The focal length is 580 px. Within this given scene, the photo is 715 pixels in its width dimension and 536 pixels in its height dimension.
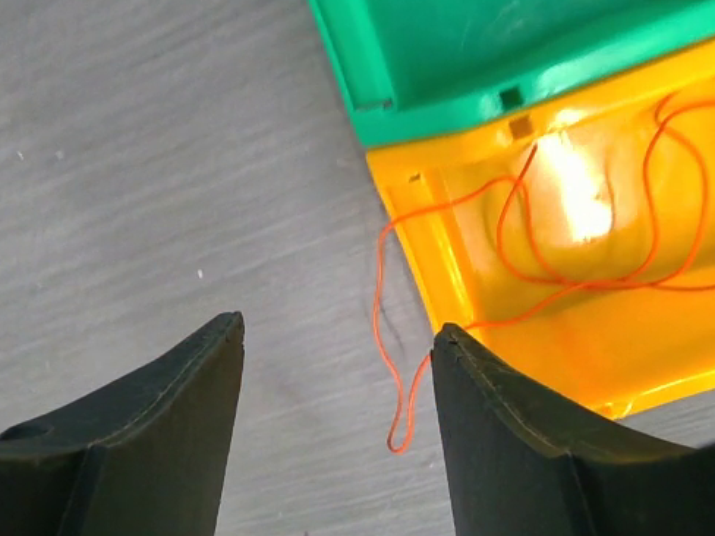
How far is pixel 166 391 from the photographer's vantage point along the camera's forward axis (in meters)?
0.093

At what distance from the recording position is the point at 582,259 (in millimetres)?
272

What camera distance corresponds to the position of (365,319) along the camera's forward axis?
0.296 m

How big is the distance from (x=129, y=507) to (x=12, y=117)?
271 millimetres

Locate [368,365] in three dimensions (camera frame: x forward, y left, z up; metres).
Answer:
(0.305, -0.006, -0.052)

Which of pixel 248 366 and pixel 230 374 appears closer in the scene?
pixel 230 374

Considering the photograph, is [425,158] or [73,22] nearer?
[425,158]

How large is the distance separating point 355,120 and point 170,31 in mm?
101

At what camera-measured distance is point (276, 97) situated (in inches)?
10.34

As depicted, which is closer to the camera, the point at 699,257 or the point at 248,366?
the point at 699,257

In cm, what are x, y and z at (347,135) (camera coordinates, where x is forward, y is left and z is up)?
(26.6, 0.5, 6.1)

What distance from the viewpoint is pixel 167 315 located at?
1.005 ft

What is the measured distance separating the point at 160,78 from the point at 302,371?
16.4cm

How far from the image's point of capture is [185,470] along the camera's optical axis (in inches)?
3.79

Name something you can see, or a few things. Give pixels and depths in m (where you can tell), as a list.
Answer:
- red-orange cable [605,284]
- yellow bin [564,350]: 0.251 m

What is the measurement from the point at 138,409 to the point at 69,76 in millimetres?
239

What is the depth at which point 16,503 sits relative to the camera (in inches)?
1.99

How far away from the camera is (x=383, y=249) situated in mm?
283
